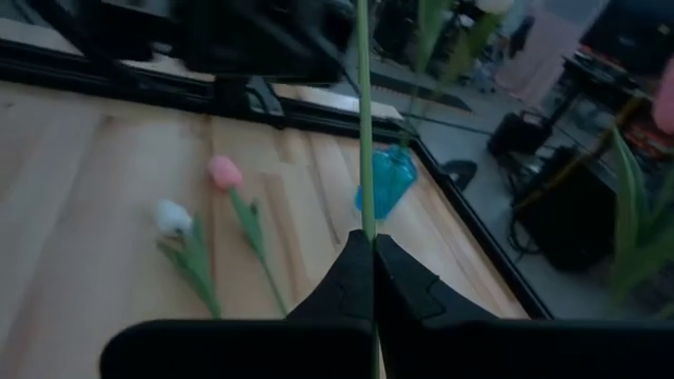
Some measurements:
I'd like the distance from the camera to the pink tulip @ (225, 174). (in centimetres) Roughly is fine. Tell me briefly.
The pink tulip @ (225, 174) sits about 41 cm away.
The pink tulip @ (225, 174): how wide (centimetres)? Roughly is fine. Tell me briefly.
roughly 3 cm
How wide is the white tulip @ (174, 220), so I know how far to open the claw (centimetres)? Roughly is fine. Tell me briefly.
Around 3 cm, I'd say.
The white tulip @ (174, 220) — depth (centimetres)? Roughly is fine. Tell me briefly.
Roughly 34 cm from the viewpoint.
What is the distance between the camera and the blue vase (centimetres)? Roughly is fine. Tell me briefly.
44 cm from the camera.
